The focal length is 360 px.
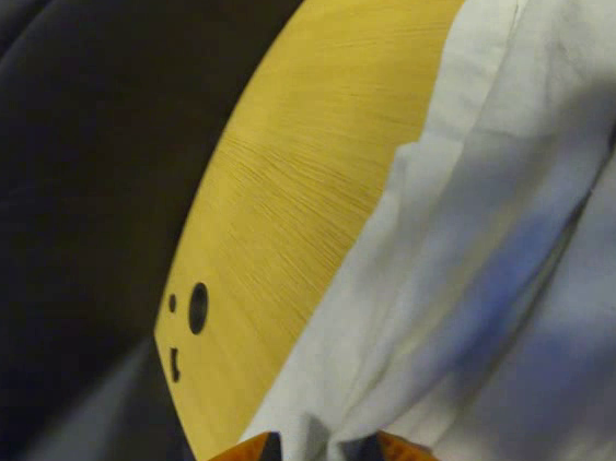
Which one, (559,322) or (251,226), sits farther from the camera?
(251,226)

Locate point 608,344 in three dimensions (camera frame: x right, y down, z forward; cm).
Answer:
(8.5, 3.2, 6.6)

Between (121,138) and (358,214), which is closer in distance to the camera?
(358,214)

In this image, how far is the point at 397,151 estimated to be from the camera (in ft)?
0.531

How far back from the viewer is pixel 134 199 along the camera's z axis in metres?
0.350

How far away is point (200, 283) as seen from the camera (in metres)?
0.331

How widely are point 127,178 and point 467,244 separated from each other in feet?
1.105

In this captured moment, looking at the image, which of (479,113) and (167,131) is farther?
(167,131)

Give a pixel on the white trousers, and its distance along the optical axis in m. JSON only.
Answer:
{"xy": [587, 243], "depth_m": 0.080}

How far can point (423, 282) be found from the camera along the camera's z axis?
118 millimetres

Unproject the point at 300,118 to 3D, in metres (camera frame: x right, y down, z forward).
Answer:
(-0.006, -0.099, 0.259)

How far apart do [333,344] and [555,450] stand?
11.2cm

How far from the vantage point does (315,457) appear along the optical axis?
13.7 centimetres

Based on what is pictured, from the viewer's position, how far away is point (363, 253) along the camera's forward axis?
0.520 feet

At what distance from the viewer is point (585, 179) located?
83 millimetres

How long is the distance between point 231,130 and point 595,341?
1.268 feet

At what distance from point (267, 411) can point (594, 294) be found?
0.186m

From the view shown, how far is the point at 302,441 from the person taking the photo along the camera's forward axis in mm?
150
